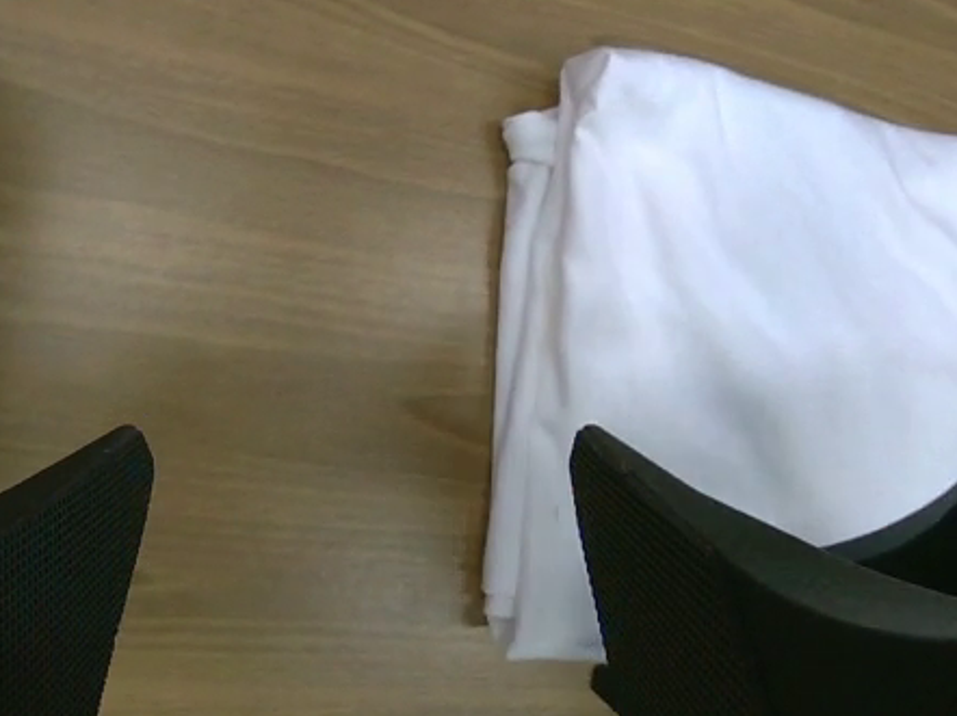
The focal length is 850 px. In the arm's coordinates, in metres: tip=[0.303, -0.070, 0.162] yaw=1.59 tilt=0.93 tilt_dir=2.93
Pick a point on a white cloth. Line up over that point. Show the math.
White cloth: at (767, 282)
Where the gripper would land: (247, 403)
Gap right in the image ≈ 0.193 m
Gap up in the image ≈ 0.043 m
Image right, in the arm's axes = (cos(yaw), sin(yaw)) = (cos(1.59), sin(1.59)) = (-0.019, 1.000)
Image up, in the arm's axes = (-sin(yaw), cos(yaw)) = (-1.000, -0.019)
Move = gap right × image right + gap up × image up = 0.193 × (-0.019, 1.000) + 0.043 × (-1.000, -0.019) = (-0.047, 0.192) m
Goal = tip + move = (0.303, -0.070) + (-0.047, 0.192) = (0.256, 0.122) m
Length of the move = √((-0.047)² + 0.192²) = 0.198 m
Already lined up (within 0.02 m)? 0.198 ≥ 0.02, so no
